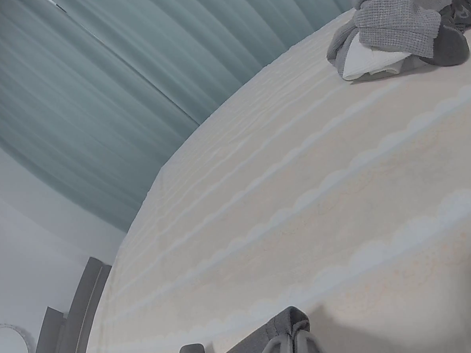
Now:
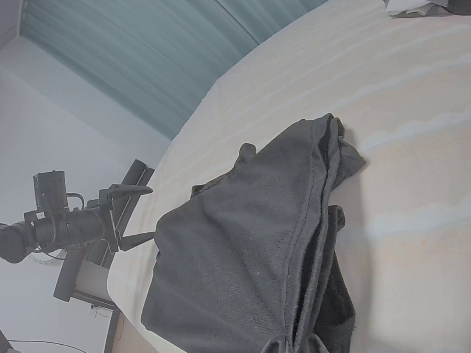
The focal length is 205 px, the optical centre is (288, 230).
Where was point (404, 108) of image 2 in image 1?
[467, 318]
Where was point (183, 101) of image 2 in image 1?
[132, 191]
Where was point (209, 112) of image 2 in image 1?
[152, 219]
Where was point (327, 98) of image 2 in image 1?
[300, 258]
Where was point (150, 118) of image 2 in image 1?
[101, 211]
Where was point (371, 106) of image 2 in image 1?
[397, 304]
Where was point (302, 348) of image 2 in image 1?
on the gripper
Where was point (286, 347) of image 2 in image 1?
on the gripper
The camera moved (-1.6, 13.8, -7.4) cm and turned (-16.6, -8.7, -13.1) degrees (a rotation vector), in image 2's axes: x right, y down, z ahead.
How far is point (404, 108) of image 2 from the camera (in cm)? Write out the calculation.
In image 1: (467, 318)
Lens distortion: too large to triangulate
Depth by eye ≈ 14.1 cm
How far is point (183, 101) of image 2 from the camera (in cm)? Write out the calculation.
In image 1: (132, 191)
Lens distortion: too large to triangulate
Depth by eye ≈ 168.5 cm
